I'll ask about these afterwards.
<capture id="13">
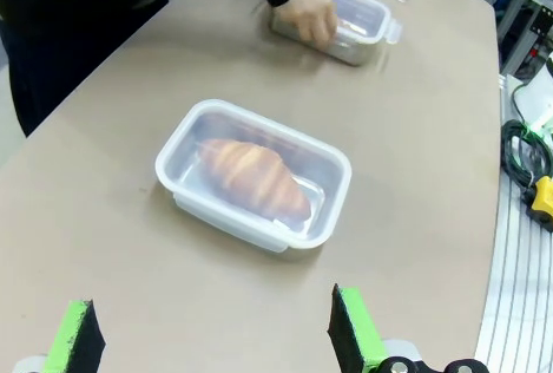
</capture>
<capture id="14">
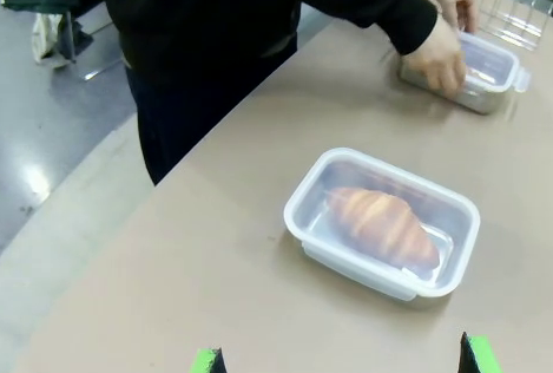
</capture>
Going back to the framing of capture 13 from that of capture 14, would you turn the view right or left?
right
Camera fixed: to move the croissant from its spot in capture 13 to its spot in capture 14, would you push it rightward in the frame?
yes
